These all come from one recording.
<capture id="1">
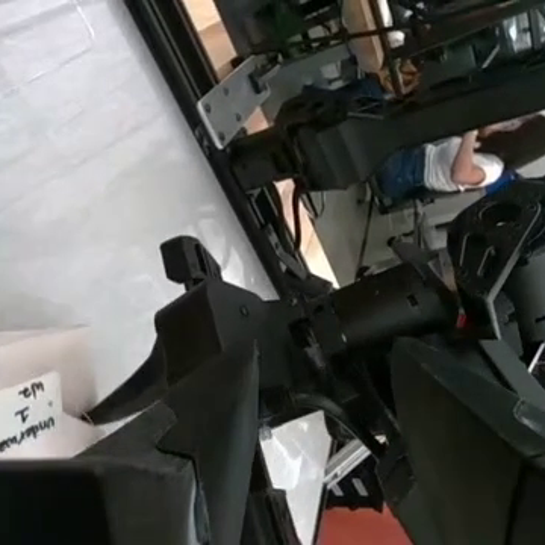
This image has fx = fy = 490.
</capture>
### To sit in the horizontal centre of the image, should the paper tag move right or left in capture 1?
Right.

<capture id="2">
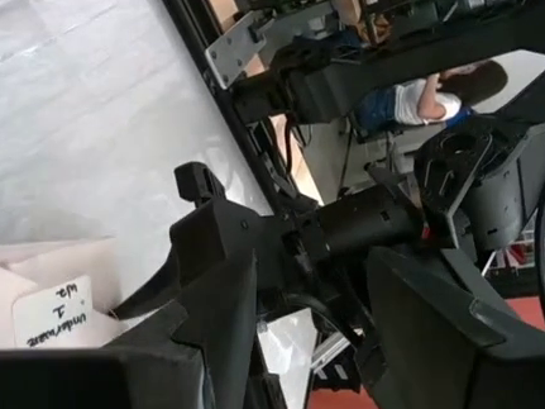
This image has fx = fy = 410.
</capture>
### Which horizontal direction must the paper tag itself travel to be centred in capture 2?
Right.

